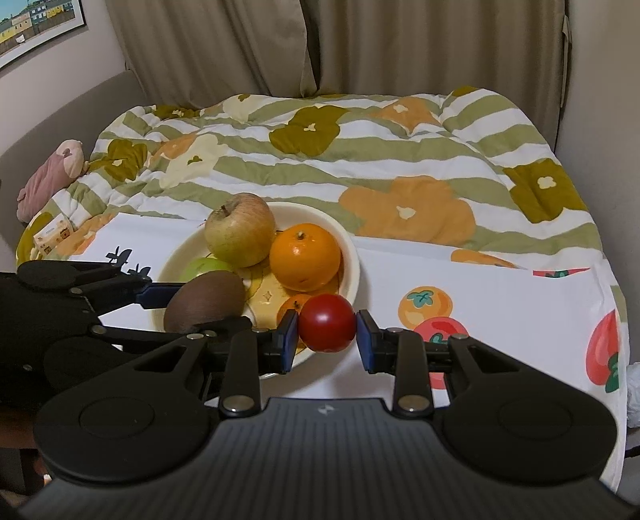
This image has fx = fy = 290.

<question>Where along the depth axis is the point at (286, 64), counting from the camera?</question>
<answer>101.3 cm.</answer>
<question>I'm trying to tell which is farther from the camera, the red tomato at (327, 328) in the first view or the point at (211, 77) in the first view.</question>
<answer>The point at (211, 77) in the first view.</answer>
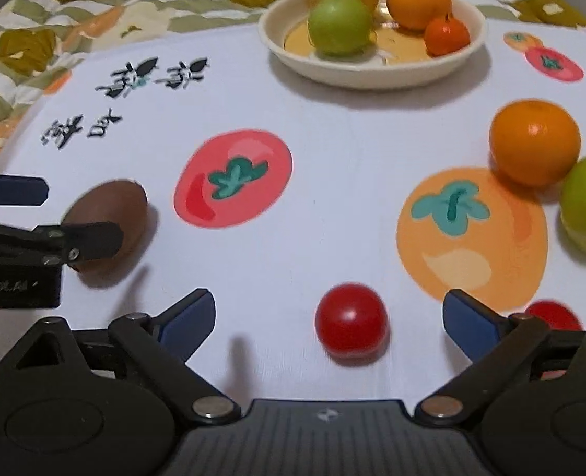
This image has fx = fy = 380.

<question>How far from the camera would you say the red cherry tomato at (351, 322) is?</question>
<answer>15.5 cm.</answer>
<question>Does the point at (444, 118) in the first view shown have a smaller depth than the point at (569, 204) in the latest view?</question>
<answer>No.</answer>
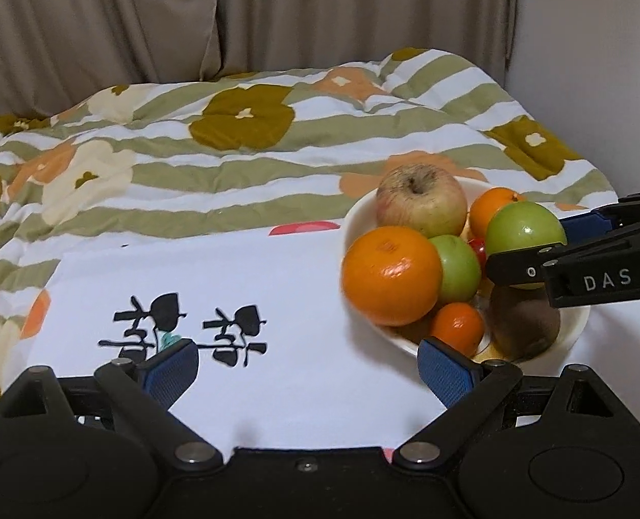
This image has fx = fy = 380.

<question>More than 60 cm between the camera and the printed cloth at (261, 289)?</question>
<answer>No.</answer>
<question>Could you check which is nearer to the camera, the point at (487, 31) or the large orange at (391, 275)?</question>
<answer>The large orange at (391, 275).</answer>
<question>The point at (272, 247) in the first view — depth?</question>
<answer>26.1 cm.</answer>
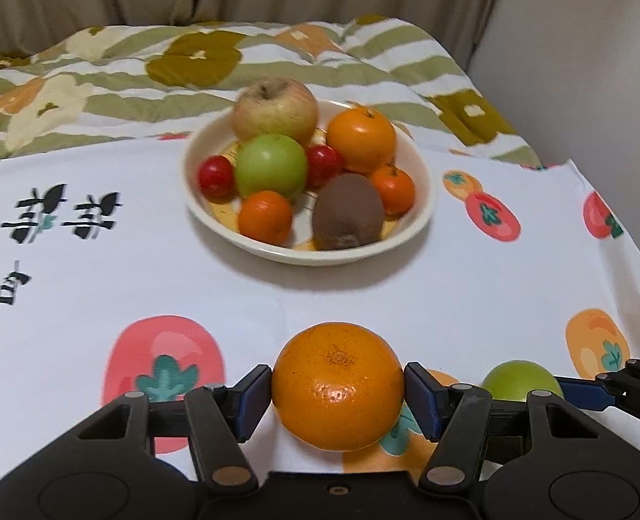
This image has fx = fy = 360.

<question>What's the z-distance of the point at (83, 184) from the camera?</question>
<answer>27.4 cm.</answer>
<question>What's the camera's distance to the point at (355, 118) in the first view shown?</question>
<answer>79.6 cm.</answer>
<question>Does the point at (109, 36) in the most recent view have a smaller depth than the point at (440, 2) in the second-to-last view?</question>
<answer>Yes.</answer>
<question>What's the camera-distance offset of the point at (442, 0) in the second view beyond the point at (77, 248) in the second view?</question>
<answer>12.6 cm.</answer>
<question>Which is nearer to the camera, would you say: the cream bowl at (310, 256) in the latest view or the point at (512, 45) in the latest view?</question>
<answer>The cream bowl at (310, 256) in the latest view.</answer>
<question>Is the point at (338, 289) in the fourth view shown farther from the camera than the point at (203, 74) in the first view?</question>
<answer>No.</answer>
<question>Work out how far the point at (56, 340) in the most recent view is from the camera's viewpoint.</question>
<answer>18.8 cm.</answer>
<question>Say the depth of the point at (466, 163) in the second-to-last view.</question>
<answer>69.7 cm.</answer>
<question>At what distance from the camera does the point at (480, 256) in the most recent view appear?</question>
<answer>27.9 cm.</answer>
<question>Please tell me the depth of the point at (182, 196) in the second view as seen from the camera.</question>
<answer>24.3 cm.</answer>
